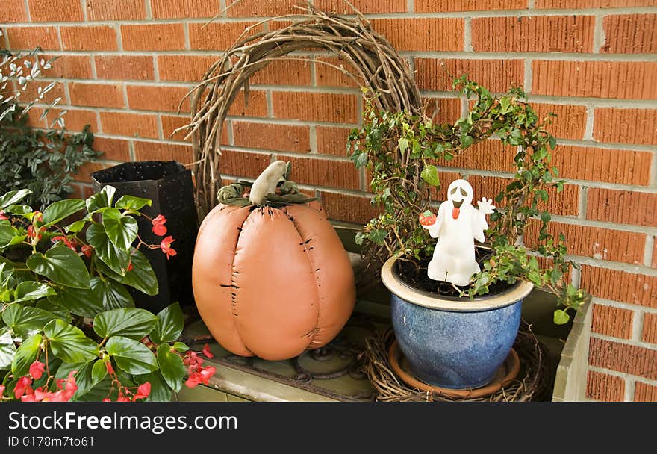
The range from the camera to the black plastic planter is 1.76m.
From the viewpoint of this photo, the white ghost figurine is 1.41m away.
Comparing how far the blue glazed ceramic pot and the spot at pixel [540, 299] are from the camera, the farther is the spot at pixel [540, 299].
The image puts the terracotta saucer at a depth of 1.44m.
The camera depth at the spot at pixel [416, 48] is 1.63m.
